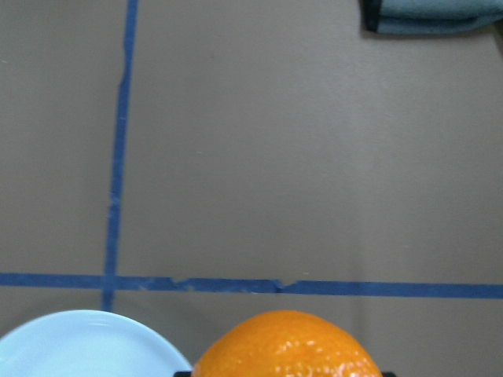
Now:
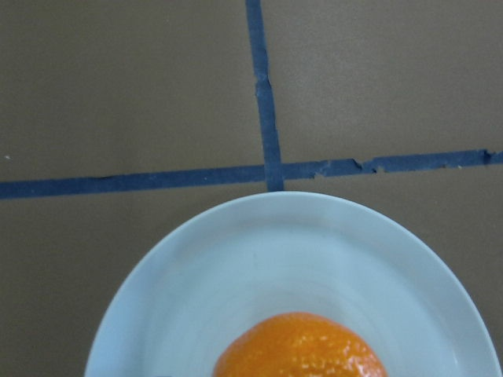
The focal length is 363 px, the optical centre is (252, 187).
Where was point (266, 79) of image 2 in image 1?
[117, 204]
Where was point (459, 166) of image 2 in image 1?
[254, 292]
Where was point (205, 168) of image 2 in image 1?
[59, 274]
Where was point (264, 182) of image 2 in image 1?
[100, 290]
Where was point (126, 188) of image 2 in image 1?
[1, 284]
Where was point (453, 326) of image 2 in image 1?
out of view
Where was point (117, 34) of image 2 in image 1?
[13, 156]
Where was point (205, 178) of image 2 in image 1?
[57, 282]
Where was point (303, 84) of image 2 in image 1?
[146, 209]
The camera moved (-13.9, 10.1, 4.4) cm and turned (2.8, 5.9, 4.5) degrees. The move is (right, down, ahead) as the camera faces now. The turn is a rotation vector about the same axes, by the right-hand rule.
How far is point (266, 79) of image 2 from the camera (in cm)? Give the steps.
Match in image 1: (117, 204)
Lens distortion: small
Without the rotation = (117, 204) rotated by (-2.8, -5.9, -4.5) degrees = (75, 236)
Shift in x = 75 - 266 = -191 px
Pixels from centre = 75 - 252 = -177 px
Depth = (focal length * move right - pixels from centre * move ahead) / shift = (363 * (-13.9) - (-177) * 4.4) / (-191) = (-5045.7 - (-778.8)) / (-191) = -4266.9 / (-191) = 22.3 cm
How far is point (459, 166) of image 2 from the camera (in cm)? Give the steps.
Match in image 1: (254, 292)
Lens distortion: small
Without the rotation = (254, 292) rotated by (-2.8, -5.9, -4.5) degrees = (225, 313)
Shift in x = 225 - 459 = -234 px
Pixels from centre = 225 - 252 = -27 px
Depth = (focal length * move right - pixels from centre * move ahead) / shift = (363 * (-13.9) - (-27) * 4.4) / (-234) = (-5045.7 - (-118.8)) / (-234) = -4926.9 / (-234) = 21.1 cm
